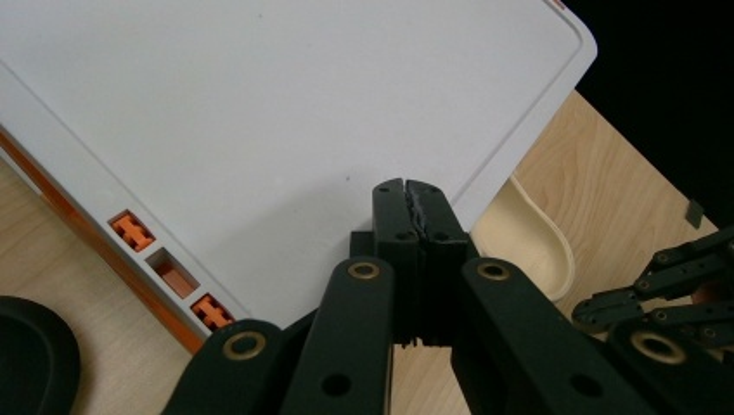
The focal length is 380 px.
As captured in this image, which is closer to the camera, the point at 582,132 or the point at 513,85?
the point at 513,85

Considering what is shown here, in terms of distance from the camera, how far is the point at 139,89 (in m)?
0.105

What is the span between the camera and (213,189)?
10.0 cm

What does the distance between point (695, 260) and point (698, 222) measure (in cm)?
34.2

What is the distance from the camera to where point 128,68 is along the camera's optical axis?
0.350 ft

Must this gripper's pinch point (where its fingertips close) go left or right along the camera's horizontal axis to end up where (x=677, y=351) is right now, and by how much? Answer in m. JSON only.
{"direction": "right", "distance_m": 0.035}

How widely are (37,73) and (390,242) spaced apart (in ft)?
0.339

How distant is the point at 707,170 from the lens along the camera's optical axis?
19.44 inches

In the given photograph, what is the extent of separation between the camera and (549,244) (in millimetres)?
368

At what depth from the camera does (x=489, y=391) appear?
66 mm

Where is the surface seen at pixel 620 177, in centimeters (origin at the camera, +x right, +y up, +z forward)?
(31.6, 3.8, 46.6)

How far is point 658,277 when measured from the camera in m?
0.237

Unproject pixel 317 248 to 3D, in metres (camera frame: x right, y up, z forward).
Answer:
(-0.013, -0.011, 0.101)

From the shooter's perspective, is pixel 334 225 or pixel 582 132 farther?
pixel 582 132

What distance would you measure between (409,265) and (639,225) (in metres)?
0.477

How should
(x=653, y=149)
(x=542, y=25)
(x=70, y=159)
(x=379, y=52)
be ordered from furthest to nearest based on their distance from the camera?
(x=653, y=149) → (x=542, y=25) → (x=379, y=52) → (x=70, y=159)

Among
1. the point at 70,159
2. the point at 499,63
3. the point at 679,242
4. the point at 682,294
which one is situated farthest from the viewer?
the point at 679,242

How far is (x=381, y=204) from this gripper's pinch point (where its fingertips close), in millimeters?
22

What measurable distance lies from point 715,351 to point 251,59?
11.32 inches

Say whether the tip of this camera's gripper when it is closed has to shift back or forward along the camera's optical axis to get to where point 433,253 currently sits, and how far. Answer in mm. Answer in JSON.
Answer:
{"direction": "back", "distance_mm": 33}

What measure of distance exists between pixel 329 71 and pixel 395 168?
0.042 metres

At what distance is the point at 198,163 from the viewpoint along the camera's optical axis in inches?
3.99

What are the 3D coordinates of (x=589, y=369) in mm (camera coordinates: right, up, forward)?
(29, -21, 49)

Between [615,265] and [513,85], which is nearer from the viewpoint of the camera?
[513,85]

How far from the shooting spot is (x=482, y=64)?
0.161m

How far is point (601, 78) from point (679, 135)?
4.97 inches

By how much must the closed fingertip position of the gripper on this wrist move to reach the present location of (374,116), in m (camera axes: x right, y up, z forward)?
(-0.007, 0.033, 0.017)
